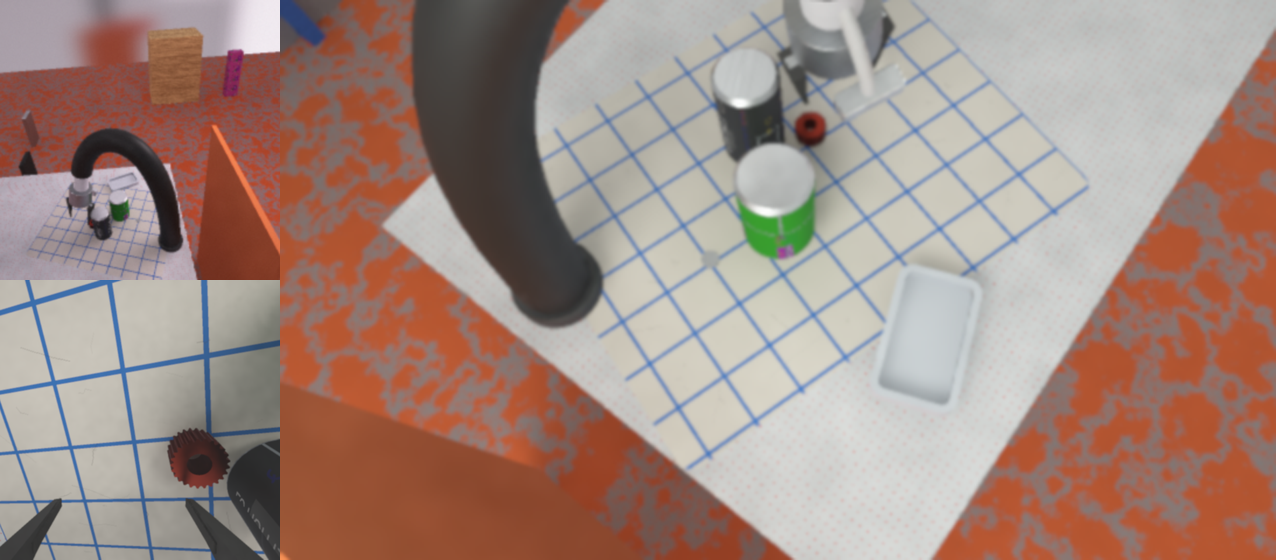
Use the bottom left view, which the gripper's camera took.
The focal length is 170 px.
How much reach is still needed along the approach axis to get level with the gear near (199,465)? 14 millimeters.
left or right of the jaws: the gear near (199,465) Right.
